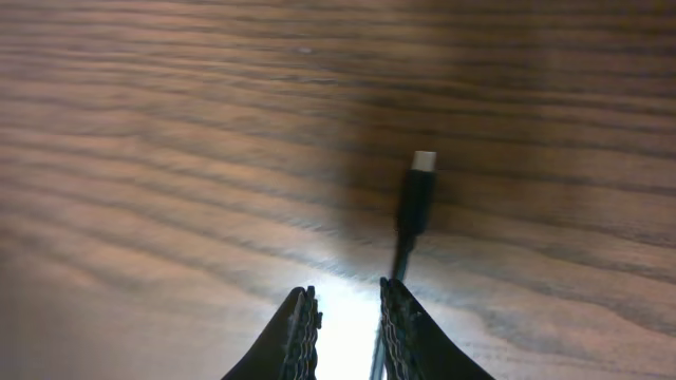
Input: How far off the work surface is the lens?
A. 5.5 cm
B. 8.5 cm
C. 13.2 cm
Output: C.
